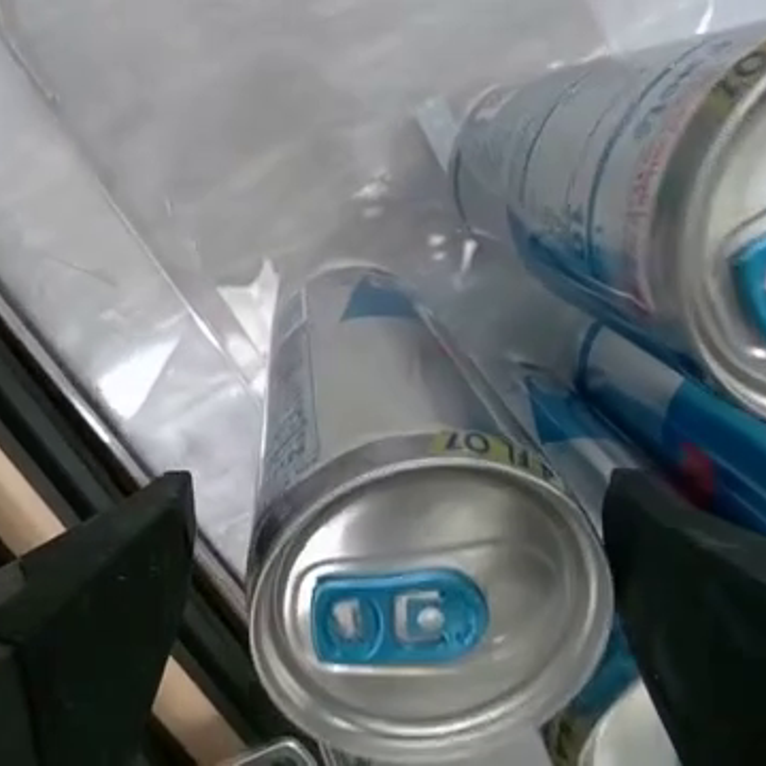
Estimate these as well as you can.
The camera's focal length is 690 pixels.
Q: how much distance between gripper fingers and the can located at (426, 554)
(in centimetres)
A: around 1.4 centimetres
